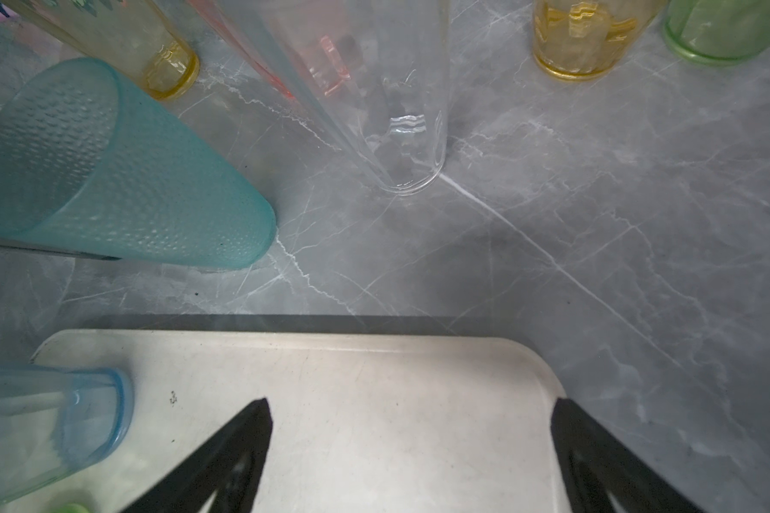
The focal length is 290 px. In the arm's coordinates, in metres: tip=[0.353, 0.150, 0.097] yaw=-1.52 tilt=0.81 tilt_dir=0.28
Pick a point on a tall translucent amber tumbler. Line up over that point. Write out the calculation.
Tall translucent amber tumbler: at (583, 33)
Going straight down, the gripper lands at: (437, 385)
Offset right in the picture ≈ 0.100 m
Offset up in the picture ≈ 0.186 m
Picture right, in the arm's axes = (cos(yaw), sin(yaw)) = (cos(-1.52), sin(-1.52)) = (0.051, -0.999)
Picture up, in the arm's axes = (-sin(yaw), cos(yaw)) = (0.999, 0.051)
Move = offset right * picture right + offset up * picture up = 0.100 * (0.051, -0.999) + 0.186 * (0.999, 0.051) = (0.191, -0.090) m
Goal = tip + move = (0.353, 0.150) + (0.191, -0.090) = (0.544, 0.060) m
Length of the move = sqrt(0.191^2 + (-0.090)^2) = 0.211 m
Lined up to begin with (within 0.02 m)? 0.211 >= 0.02, so no
